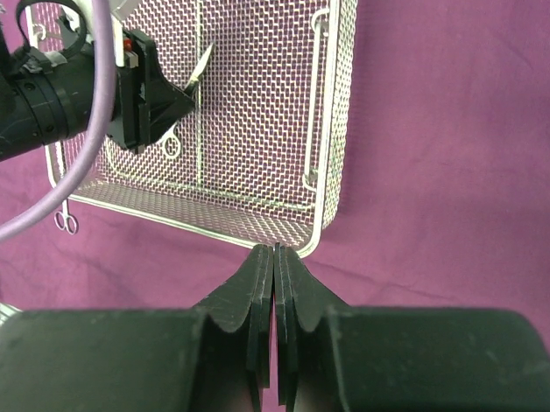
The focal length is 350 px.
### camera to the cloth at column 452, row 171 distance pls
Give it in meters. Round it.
about 0.27 meters

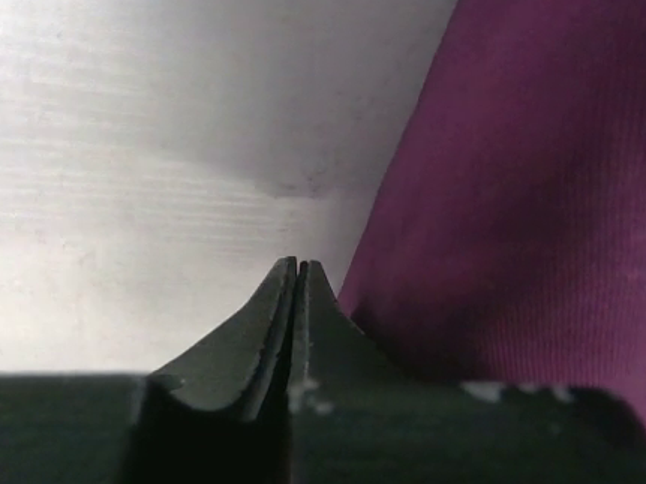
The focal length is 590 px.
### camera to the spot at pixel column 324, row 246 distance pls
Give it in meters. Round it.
about 0.18 meters

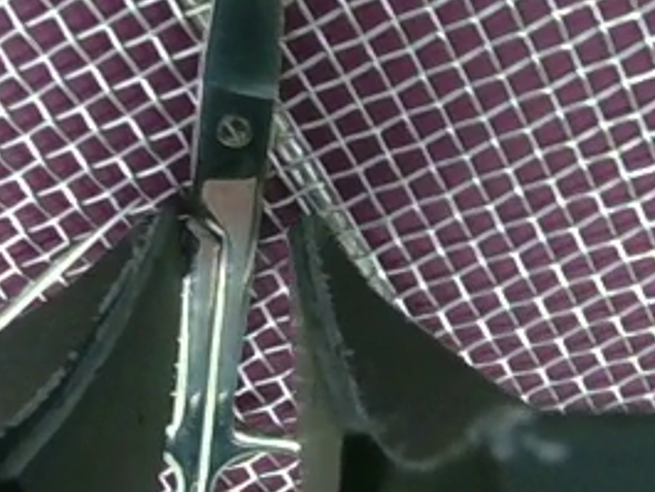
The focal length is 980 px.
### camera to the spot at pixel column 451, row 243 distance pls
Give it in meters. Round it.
about 0.16 meters

